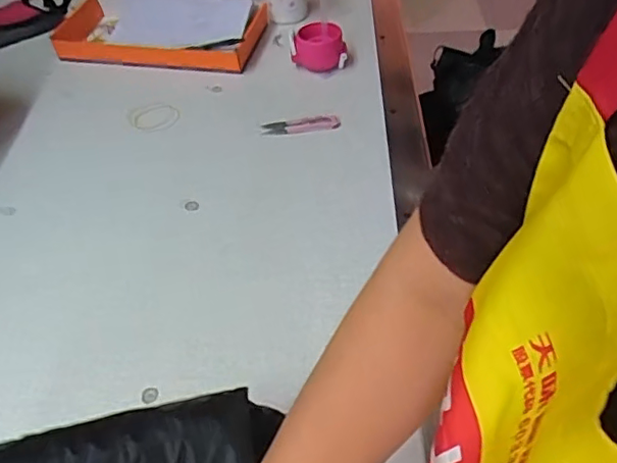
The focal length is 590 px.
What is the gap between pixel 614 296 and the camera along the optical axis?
203mm

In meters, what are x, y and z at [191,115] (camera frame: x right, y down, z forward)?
(-0.163, -0.160, 0.814)

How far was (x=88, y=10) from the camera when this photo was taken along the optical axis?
1001 mm

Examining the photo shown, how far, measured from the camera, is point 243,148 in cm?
75.9

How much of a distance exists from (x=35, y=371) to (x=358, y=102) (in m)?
0.513

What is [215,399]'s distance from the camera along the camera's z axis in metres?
0.426

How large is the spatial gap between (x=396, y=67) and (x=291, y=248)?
0.494 metres

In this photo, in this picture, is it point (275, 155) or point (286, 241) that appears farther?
point (275, 155)

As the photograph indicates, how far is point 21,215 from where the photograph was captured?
0.702m

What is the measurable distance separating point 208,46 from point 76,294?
42.9 cm

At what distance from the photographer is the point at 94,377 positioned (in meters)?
0.543

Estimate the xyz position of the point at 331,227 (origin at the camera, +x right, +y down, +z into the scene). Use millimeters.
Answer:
(26, -4, 661)

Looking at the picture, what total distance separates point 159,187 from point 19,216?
170 mm

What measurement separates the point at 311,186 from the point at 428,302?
1.271 ft

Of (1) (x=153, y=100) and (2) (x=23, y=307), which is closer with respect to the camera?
(2) (x=23, y=307)

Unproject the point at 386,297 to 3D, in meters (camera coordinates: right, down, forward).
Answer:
(0.046, 0.039, 0.348)

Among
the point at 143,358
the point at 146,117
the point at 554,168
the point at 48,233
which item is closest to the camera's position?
the point at 554,168

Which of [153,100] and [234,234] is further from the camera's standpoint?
[153,100]

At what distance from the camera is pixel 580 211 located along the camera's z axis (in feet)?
0.717

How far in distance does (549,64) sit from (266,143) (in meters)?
0.535

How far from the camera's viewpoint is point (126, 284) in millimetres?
628

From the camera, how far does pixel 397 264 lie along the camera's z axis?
1.176 ft

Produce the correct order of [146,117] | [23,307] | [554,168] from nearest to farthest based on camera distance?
1. [554,168]
2. [23,307]
3. [146,117]
